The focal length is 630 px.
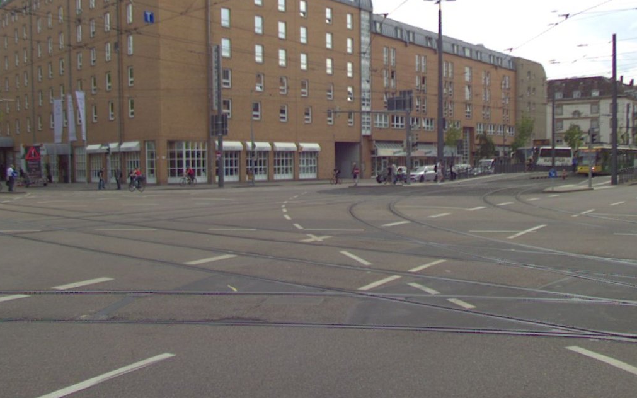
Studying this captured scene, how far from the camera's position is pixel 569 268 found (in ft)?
32.2

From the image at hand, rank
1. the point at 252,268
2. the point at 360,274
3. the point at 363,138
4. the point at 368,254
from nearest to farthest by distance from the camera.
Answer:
the point at 360,274, the point at 252,268, the point at 368,254, the point at 363,138

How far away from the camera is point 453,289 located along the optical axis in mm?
8283

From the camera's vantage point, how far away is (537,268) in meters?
9.75

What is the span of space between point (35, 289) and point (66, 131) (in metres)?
63.8

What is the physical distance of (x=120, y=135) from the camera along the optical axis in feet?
191

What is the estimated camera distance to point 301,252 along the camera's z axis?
12361mm

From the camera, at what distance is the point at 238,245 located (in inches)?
539

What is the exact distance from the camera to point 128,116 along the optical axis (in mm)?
57152

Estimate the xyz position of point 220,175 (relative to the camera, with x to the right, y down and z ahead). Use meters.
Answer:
(-9.13, -2.16, 58.32)

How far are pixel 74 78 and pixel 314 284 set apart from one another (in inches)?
2506

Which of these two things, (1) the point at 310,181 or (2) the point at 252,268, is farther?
(1) the point at 310,181

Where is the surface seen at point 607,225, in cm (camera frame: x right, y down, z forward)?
(765, 68, 1668)

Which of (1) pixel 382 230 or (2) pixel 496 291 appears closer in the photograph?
(2) pixel 496 291

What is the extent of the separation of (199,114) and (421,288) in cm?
5027

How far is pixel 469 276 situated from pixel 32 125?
7637cm

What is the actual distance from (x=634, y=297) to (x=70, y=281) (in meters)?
7.65

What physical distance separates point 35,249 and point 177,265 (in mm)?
4563

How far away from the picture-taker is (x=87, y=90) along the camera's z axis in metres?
63.2

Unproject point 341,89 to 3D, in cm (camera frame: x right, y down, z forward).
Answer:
(261, -1226, 7212)

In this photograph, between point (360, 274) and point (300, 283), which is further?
point (360, 274)

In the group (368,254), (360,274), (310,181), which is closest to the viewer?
(360,274)

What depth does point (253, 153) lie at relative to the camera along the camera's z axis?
56.3 metres
